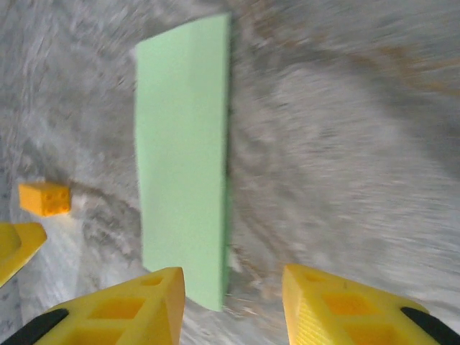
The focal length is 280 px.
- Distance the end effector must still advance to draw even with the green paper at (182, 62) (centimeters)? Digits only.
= 15.0
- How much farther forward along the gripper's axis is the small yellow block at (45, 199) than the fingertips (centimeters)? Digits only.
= 21.5
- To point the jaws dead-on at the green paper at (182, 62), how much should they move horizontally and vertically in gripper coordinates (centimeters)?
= 3.6 left, 5.7 up
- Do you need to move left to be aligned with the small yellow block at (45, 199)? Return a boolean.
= True
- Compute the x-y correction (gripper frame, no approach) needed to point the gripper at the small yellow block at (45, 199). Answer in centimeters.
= 21.9 left, 9.7 down
